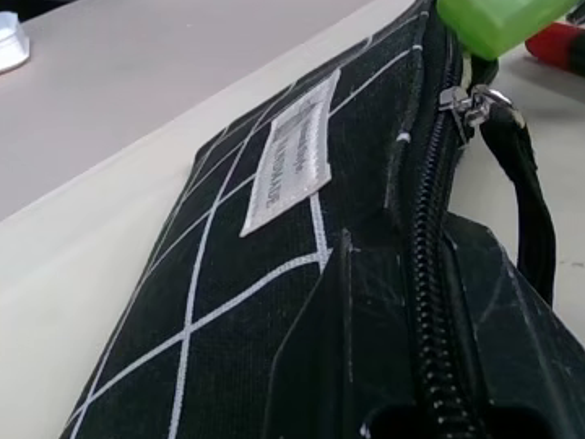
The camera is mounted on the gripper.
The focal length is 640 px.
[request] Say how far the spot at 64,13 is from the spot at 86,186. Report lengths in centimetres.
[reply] 45.8 cm
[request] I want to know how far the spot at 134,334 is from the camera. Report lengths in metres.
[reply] 0.156 m
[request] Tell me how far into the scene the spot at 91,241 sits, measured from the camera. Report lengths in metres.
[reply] 0.244 m
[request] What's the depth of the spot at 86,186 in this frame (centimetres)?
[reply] 28.6 cm
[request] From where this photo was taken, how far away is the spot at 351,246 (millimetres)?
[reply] 82 mm
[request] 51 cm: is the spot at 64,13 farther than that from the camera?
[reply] yes
